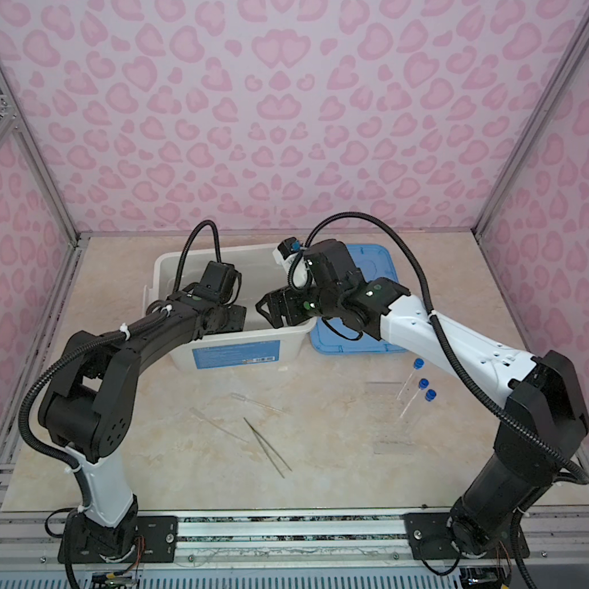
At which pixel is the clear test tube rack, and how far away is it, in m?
(402, 438), 0.858 m
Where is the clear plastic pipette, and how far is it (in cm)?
(235, 395), 92.3 cm
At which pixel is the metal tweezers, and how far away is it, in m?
(257, 434), 0.868 m
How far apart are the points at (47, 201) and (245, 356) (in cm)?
68.3
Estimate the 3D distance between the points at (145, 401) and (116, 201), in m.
0.558
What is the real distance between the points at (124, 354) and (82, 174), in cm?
76.1
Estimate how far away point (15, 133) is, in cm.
98.2
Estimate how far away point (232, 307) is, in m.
0.879
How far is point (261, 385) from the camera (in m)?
0.938
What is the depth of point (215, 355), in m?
0.898
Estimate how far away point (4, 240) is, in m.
0.961
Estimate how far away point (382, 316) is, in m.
0.580
